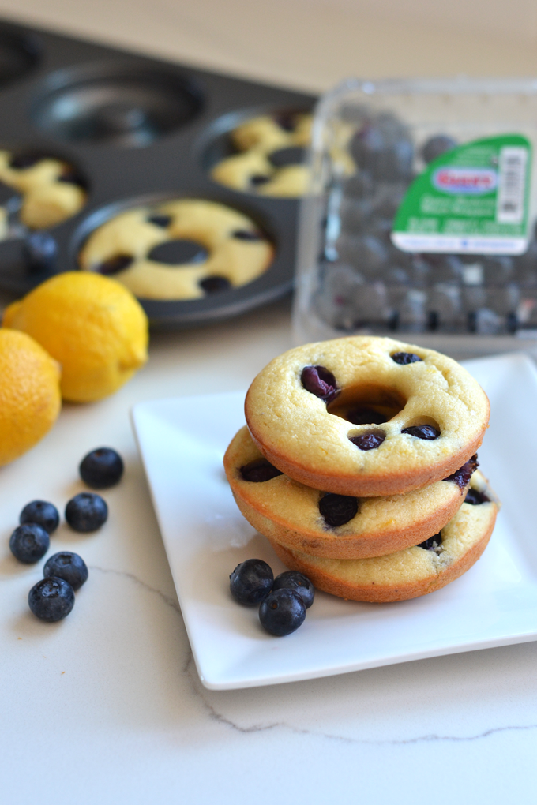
Q1. 200 mm wide hole, the stack of baked donut at <366, 467> pass or not
A1. Yes.

Q2. To grasp the barcode on label, what opening width is needed?
A2. 12 mm.

Q3. Figure out the length of the barcode on label.
A3. 33 mm.

Q4. How far is the donut hole at <367, 404> from the stack of baked donut at <366, 467>?
A4. 50 mm.

Q5. What's the biggest dimension of the donut hole at <367, 404>?
A5. 27 mm.

Q6. Taking depth into account, what's the distance between the barcode on label at <511, 185> and the baked donut with blueberry at <337, 512>?
A6. 204 mm.

